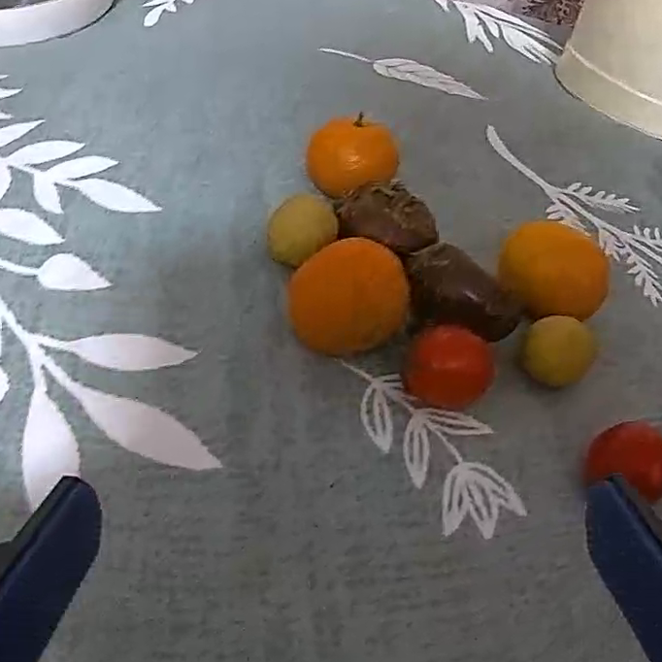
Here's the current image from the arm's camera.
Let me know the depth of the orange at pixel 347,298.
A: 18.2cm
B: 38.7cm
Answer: A
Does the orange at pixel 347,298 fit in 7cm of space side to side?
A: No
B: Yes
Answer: B
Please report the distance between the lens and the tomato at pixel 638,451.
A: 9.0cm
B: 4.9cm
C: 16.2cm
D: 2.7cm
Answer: C
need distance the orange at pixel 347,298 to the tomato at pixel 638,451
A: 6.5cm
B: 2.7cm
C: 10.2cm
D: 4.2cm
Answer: C
